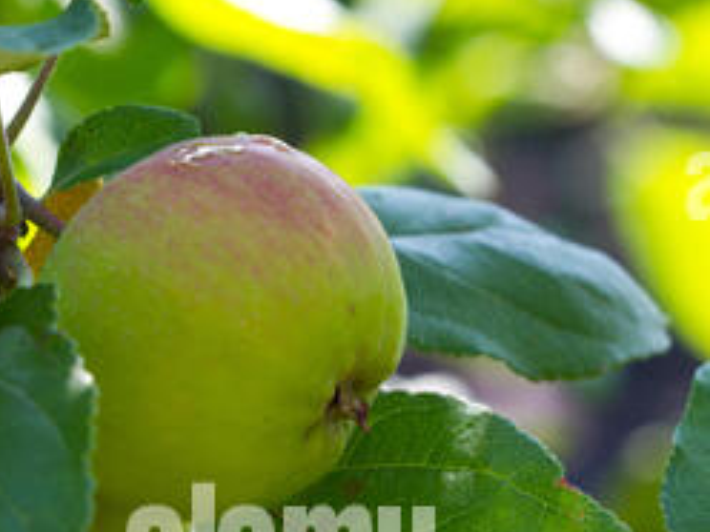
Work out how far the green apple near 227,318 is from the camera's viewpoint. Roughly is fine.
482mm
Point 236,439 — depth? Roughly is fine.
492mm
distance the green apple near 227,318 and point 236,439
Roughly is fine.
22mm
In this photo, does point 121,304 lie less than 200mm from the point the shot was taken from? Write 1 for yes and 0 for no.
0
